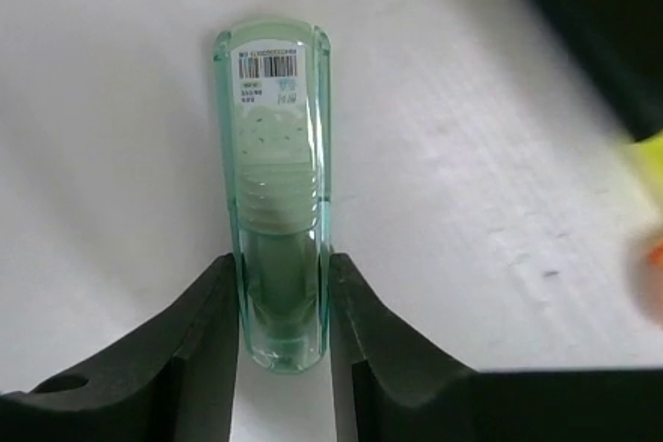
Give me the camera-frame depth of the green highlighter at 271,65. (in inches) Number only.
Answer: 5.2
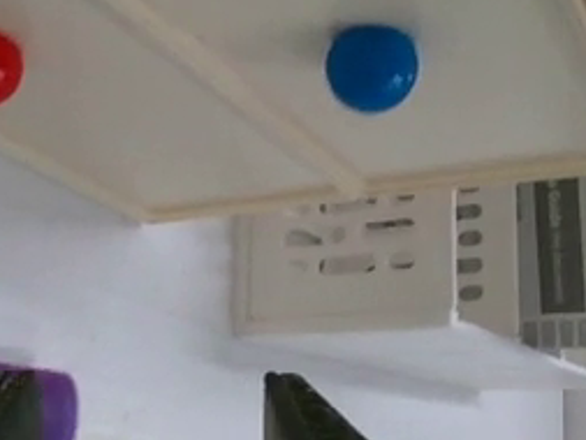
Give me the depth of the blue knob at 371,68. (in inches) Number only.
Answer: 7.2
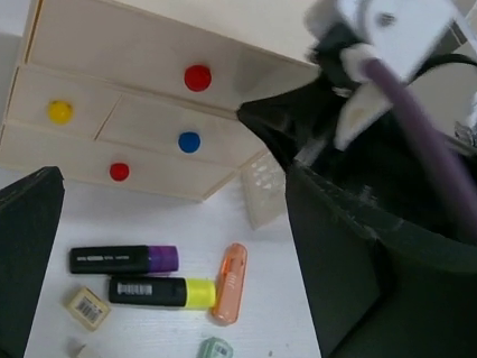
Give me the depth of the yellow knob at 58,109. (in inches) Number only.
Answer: 13.0
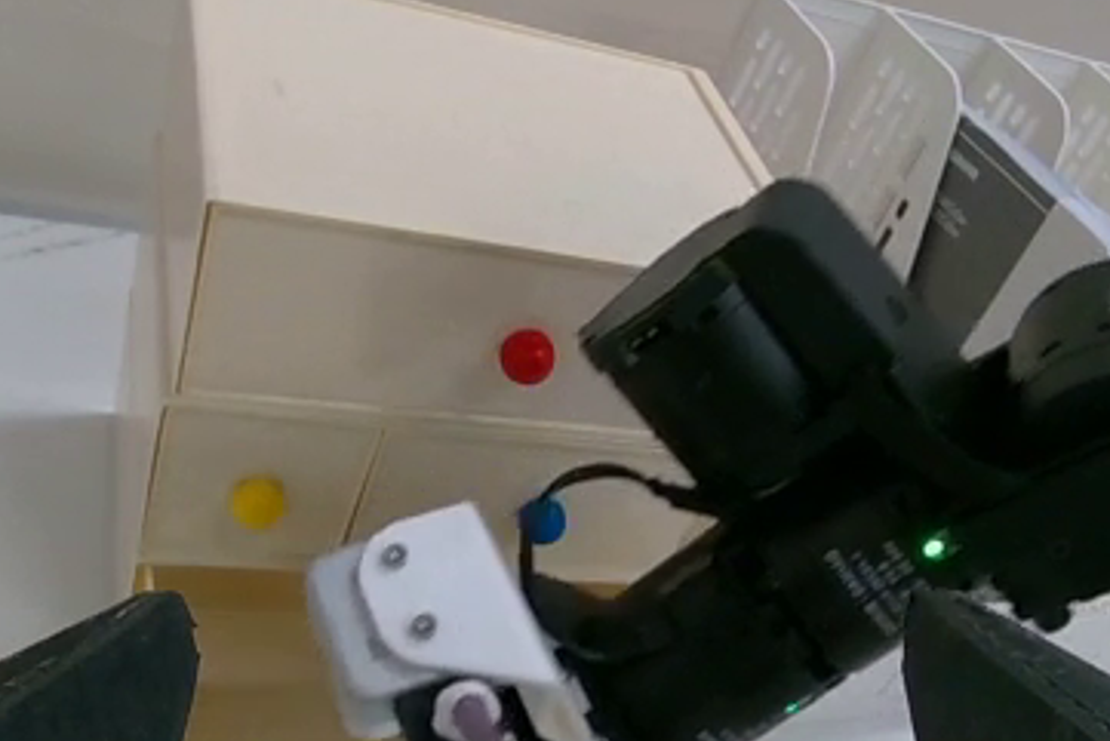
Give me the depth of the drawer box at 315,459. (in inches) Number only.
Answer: 16.9
